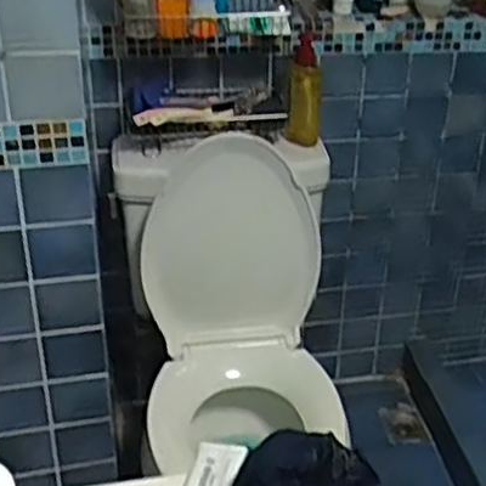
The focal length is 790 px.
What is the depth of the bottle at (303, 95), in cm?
157.1
